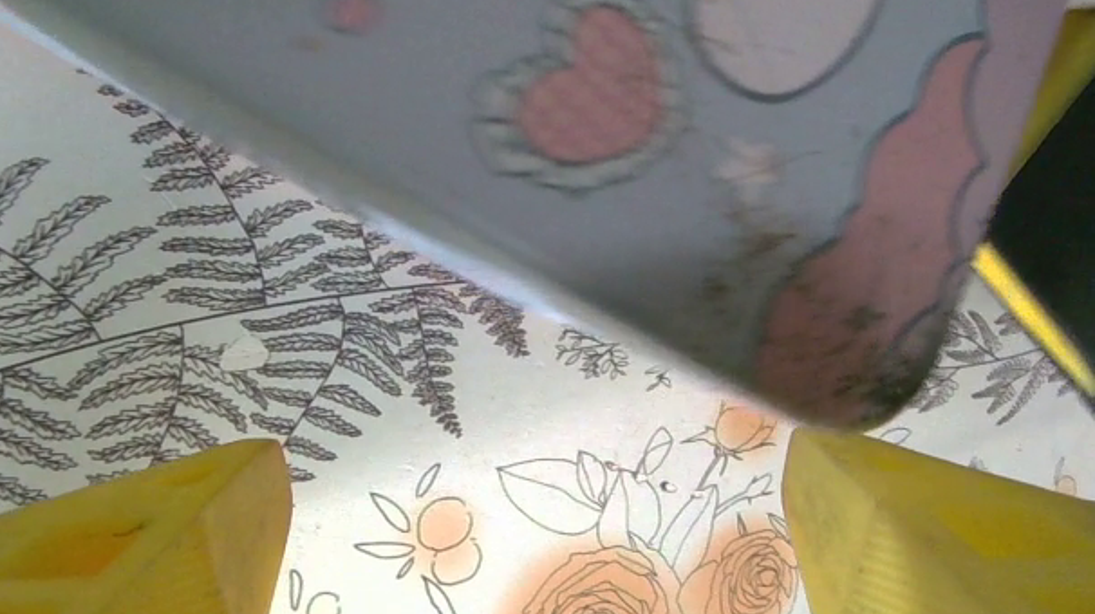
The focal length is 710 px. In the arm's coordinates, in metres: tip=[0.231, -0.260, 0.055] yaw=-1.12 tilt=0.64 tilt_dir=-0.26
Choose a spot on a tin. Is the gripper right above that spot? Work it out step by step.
Tin: pixel (481, 13)
Going straight down, the gripper lands at: (440, 404)
Gap right in the picture ≈ -0.017 m (as if seen from straight overhead; perspective puts the point's pixel right of the landing spot)
Gap up in the picture ≈ 0.053 m
Picture right, in the arm's axes = (cos(yaw), sin(yaw)) = (cos(-1.12), sin(-1.12)) = (0.436, -0.900)
Picture up, in the arm's axes = (-sin(yaw), cos(yaw)) = (0.900, 0.436)
Move = gap right × picture right + gap up × picture up = -0.017 × (0.436, -0.900) + 0.053 × (0.900, 0.436) = (0.040, 0.038) m
Target = tip + move = (0.231, -0.260) + (0.040, 0.038) = (0.271, -0.222) m
Length of the move = √(0.040² + 0.038²) = 0.055 m
Lined up (within 0.02 m)? 0.055 ≥ 0.02, so no
